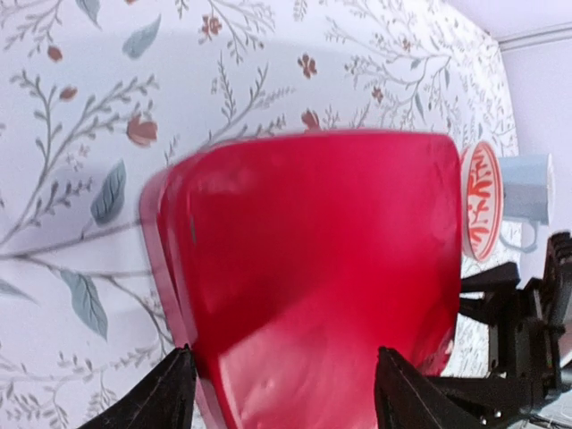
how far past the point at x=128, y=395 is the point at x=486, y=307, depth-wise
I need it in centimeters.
14.6
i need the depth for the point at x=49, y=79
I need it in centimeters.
10.5
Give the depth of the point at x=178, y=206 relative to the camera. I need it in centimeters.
8.2
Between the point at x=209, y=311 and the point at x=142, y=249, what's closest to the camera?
point at x=209, y=311
